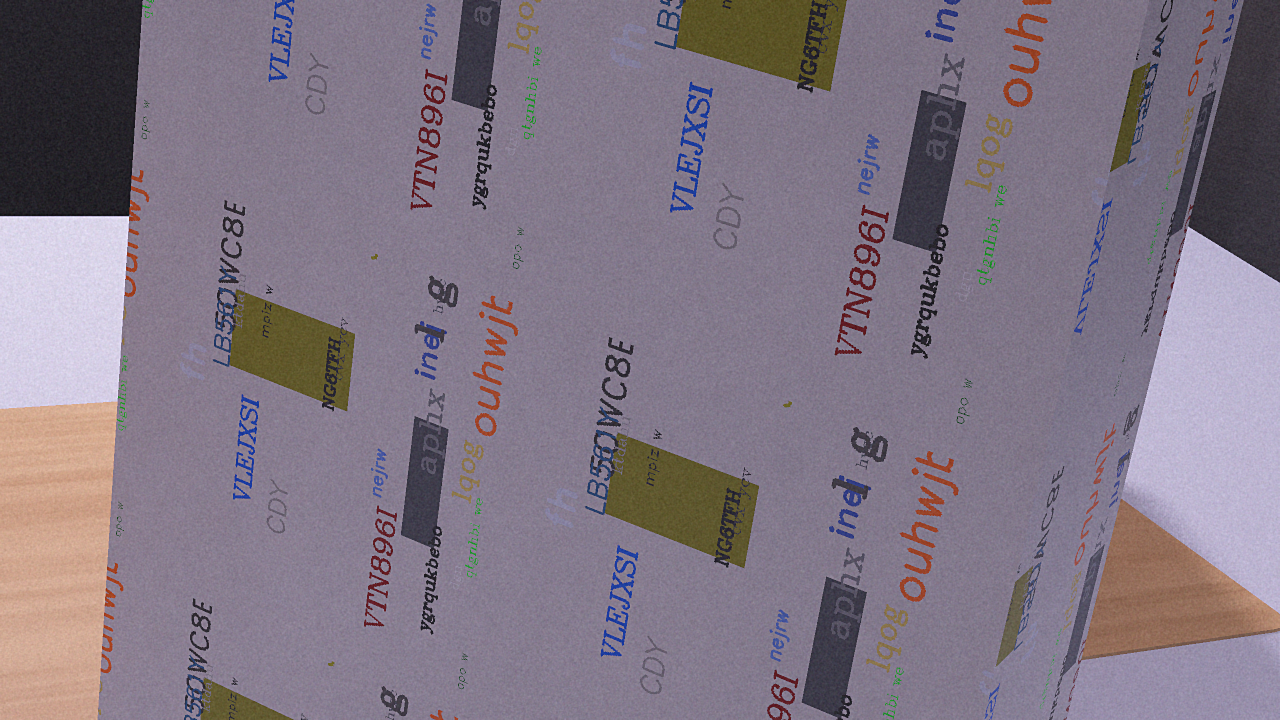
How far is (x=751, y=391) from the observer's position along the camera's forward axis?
386 mm

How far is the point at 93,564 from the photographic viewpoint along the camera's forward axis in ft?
2.036

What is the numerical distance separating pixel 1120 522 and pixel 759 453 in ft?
1.241

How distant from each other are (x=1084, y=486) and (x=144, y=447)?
0.188m

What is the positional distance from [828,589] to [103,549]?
11.76 inches

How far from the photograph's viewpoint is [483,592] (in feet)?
1.402

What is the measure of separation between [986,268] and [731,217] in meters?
0.045

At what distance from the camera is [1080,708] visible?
62.8cm

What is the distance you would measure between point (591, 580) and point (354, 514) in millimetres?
53

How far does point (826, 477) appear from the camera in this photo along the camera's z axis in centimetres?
38.3

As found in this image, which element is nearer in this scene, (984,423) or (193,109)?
(984,423)

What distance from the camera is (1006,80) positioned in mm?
349

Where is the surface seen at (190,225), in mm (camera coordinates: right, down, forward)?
(-85, -26, 440)

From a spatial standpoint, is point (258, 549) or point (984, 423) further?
point (258, 549)

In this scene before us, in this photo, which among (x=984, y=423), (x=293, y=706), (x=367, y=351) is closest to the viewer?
(x=984, y=423)

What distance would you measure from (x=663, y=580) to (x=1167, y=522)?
15.02 inches

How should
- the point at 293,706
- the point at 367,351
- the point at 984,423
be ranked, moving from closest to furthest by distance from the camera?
1. the point at 984,423
2. the point at 367,351
3. the point at 293,706

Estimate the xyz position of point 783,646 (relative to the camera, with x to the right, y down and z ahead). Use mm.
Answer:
(25, 49, 397)

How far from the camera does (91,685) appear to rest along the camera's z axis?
56.5 centimetres

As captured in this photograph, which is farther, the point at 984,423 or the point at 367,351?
the point at 367,351

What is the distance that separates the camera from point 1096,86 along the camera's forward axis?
0.342 meters

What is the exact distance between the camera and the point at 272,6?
1.366ft

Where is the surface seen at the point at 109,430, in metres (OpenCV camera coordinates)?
(-0.160, 0.021, 0.697)
